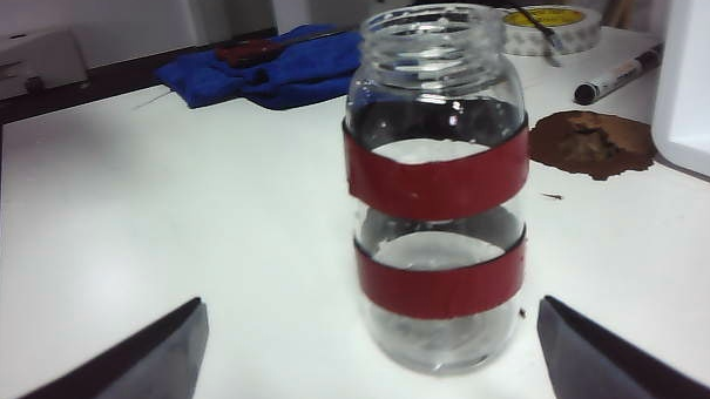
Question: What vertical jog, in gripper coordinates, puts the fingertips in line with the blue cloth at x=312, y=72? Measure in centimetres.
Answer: Go 9.4cm down.

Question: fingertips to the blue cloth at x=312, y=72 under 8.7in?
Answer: No.

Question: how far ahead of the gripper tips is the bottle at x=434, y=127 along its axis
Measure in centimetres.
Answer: 7.3cm or so.

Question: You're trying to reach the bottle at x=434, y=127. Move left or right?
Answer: Right, no doubt.

